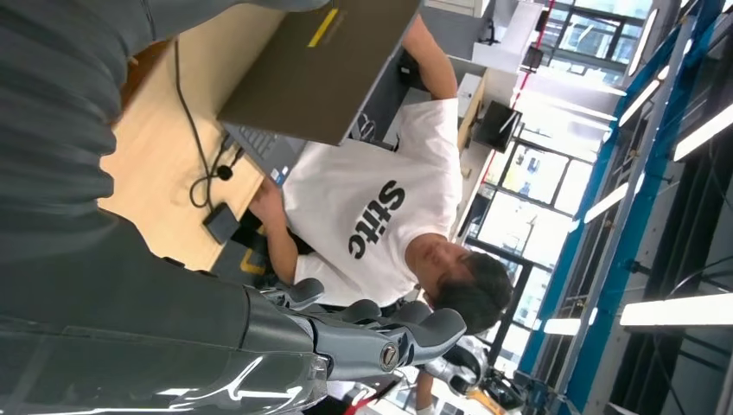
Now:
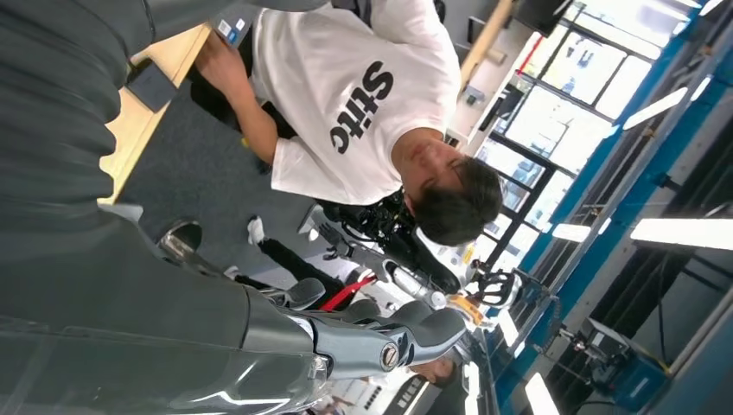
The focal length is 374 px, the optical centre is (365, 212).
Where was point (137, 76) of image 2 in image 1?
[215, 217]
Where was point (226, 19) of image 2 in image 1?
[276, 167]
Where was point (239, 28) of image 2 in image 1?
[284, 173]
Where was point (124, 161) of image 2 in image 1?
hidden
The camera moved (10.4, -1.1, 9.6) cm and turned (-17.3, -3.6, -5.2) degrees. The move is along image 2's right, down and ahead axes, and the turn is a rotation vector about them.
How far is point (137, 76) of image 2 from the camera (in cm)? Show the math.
In image 1: (215, 217)
Lens distortion: small
With the camera's turn undone = (215, 217) rotated by (17.3, 3.6, 5.2) degrees = (241, 89)
Parallax in x = 241 - 137 = 104 px
Pixels from centre = 241 - 365 = -124 px
Depth = (focal length * move right - pixels from centre * move ahead) / parallax = (374 * 10.4 - (-124) * 9.6) / 104 = (3889.6 - (-1190.4)) / 104 = 5080 / 104 = 48.8 cm
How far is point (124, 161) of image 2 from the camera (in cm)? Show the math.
In image 1: hidden, so can't triangulate
Estimated depth: about 55.6 cm
